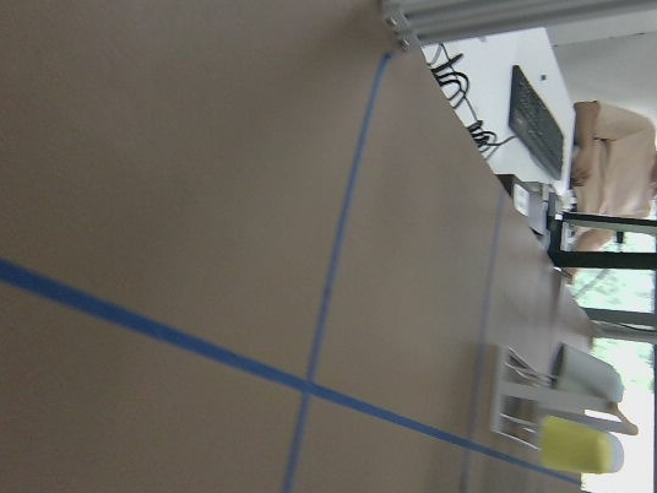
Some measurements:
- the surface at column 66, row 34 z-depth (metres): 0.320
- the surface at column 157, row 329 z-depth (metres): 0.385
- the surface at column 69, row 427 z-depth (metres): 0.336
- the surface at column 217, row 401 z-depth (metres): 0.435
